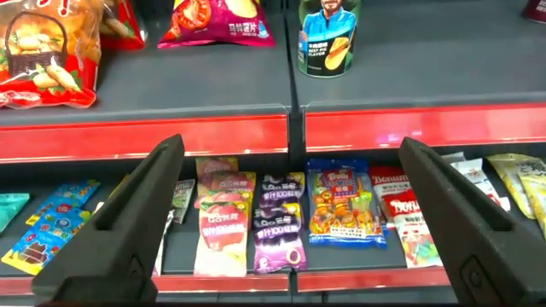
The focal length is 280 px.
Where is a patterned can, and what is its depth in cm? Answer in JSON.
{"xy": [328, 34], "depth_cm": 28.9}
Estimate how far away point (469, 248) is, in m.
0.08
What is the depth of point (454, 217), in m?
0.09
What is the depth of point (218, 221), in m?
0.62
